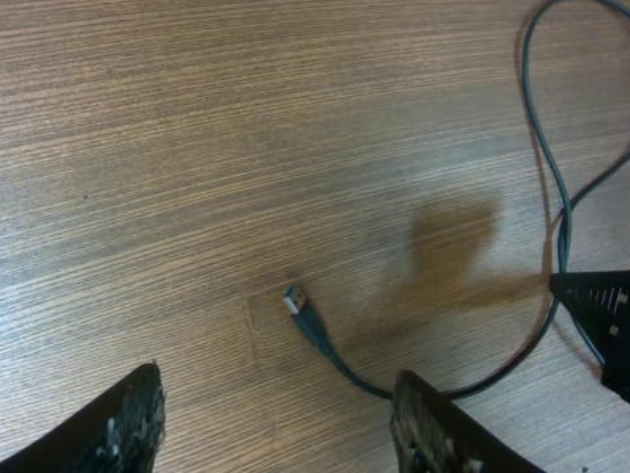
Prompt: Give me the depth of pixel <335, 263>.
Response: 27.0 centimeters

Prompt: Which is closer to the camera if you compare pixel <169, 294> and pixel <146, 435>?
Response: Pixel <146, 435>

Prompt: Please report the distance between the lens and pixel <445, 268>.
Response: 29.9 centimeters

